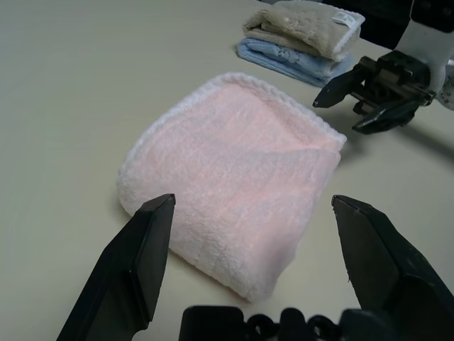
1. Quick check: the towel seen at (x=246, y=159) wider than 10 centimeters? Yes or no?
yes
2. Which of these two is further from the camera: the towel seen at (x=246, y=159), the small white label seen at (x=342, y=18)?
That's the small white label.
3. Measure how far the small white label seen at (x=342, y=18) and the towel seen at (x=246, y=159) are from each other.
It's about 0.34 meters.
